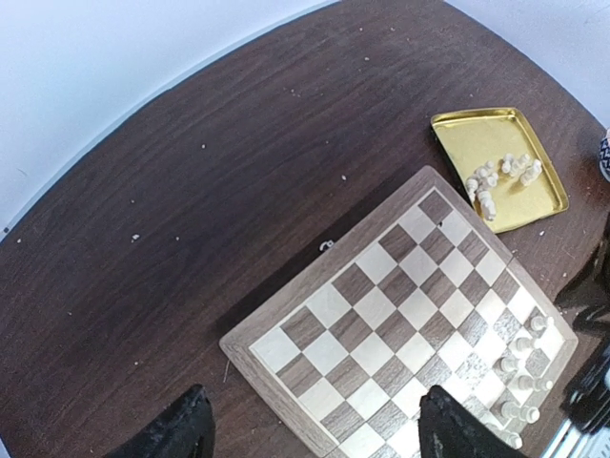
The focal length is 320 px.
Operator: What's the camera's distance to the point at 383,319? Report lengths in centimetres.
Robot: 28.5 centimetres.
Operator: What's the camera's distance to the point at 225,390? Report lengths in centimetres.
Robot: 28.3 centimetres.
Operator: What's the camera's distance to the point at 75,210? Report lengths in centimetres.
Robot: 34.3 centimetres.
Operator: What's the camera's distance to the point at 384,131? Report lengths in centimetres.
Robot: 39.0 centimetres.
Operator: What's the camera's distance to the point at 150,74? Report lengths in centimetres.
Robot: 39.6 centimetres.
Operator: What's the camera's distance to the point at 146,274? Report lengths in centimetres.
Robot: 32.0 centimetres.
